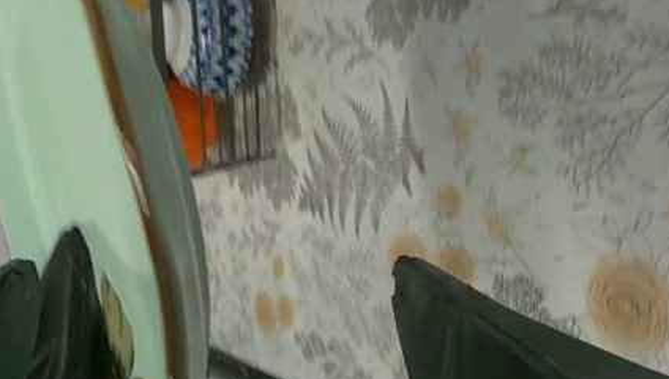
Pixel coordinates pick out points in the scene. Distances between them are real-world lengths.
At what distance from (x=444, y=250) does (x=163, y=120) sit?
0.943 feet

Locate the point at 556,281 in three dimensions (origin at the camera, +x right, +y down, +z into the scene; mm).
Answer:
(106, 45, 355)

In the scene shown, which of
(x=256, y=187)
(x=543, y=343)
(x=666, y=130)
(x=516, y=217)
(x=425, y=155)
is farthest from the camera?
(x=256, y=187)

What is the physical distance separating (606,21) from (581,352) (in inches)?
10.24

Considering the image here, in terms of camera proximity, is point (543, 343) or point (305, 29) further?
point (305, 29)

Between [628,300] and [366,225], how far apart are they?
0.191 m

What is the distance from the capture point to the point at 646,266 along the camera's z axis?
31.7 centimetres

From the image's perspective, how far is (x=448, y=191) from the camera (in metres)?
0.412

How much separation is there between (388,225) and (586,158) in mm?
153

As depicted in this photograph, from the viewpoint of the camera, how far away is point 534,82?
357 mm

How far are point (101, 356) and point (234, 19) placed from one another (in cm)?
38.8

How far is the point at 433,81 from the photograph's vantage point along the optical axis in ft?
1.368

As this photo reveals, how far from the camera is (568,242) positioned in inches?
13.67

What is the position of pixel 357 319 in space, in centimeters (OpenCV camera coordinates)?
(1.4, 9.3, 50.0)

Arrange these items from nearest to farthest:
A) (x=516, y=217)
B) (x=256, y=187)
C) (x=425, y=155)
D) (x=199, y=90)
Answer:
1. (x=516, y=217)
2. (x=425, y=155)
3. (x=199, y=90)
4. (x=256, y=187)

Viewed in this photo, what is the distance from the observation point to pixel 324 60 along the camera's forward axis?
50.9 cm

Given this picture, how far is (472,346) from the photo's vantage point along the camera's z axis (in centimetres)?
10.2

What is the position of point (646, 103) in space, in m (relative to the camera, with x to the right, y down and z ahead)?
(0.129, -0.036, 0.311)

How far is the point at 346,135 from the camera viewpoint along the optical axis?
492mm

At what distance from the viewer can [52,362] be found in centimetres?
21.1

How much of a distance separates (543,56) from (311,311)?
285mm

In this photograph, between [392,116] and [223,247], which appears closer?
[392,116]

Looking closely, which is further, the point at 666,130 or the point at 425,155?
the point at 425,155
